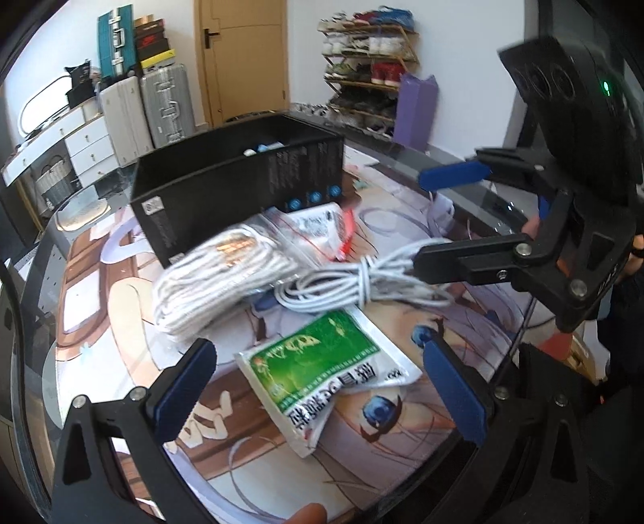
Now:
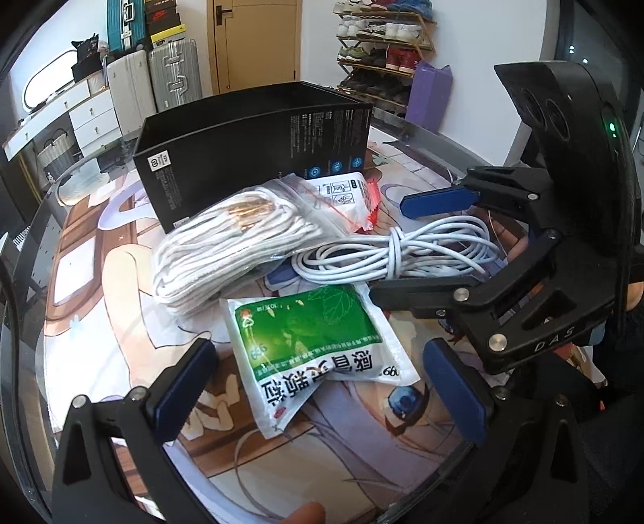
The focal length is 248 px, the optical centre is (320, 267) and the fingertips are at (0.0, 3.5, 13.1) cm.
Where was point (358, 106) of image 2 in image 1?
[330, 139]
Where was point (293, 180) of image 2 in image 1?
[274, 214]
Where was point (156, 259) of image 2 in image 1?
[156, 293]
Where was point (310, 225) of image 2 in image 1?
[286, 260]
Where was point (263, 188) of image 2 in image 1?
[246, 226]
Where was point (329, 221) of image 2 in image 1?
[304, 254]
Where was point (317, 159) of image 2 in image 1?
[297, 192]
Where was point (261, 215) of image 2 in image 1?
[244, 251]
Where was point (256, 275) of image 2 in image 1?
[244, 305]
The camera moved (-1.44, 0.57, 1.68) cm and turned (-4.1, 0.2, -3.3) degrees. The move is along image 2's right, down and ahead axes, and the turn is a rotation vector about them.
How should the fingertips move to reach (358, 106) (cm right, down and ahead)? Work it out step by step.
Match in image 1: (330, 139)
Lens distortion: too large to triangulate
Depth by eye ≈ 16.0 cm
Right of the camera ≈ 2.9 cm
Down from the camera ≈ -12.4 cm
From the fingertips = (right, down, depth) - fingertips = (2.9, -12.4, 16.0) - (0.0, 3.5, 13.1) = (2.9, -15.9, 2.9) cm
Between the fingers? no
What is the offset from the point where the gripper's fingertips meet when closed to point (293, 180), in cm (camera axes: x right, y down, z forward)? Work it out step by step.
Match in image 1: (274, 214)
Lens distortion: small
Without the rotation = (274, 214) rotated by (4.1, -0.2, 3.3) degrees = (276, 192)
Shift in x = 276 - 293 = -17 px
Pixels from centre = 276 - 320 = -44 px
Depth = (focal length · move right - pixels from centre · move ahead) / shift = (248 · (-1.44) - (-44) · 1.68) / (-17) = (-357.12 - (-73.92)) / (-17) = -283.2 / (-17) = 16.7 cm
Right of the camera ≈ -1.9 cm
Down from the camera ≈ -6.2 cm
From the fingertips = (right, down, depth) - fingertips = (-1.9, -6.2, 16.7) - (0.0, 3.5, 13.1) = (-1.9, -9.7, 3.6) cm
Between the fingers? no
